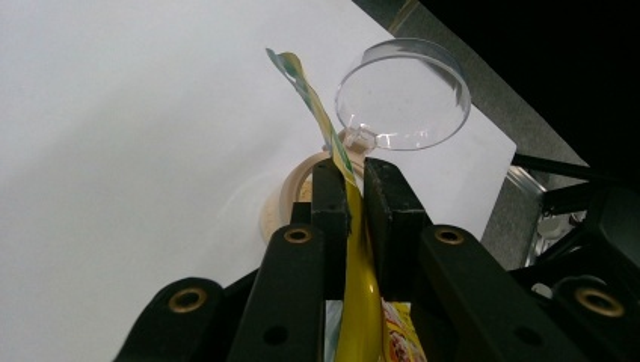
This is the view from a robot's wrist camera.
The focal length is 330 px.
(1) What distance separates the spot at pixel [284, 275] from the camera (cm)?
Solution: 6.2 cm
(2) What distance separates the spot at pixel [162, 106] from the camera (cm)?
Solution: 29.2 cm
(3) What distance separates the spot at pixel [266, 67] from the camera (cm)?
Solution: 33.9 cm
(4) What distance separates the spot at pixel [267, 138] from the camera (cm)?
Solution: 32.0 cm
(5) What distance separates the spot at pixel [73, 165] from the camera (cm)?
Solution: 25.6 cm
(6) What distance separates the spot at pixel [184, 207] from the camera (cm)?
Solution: 27.8 cm
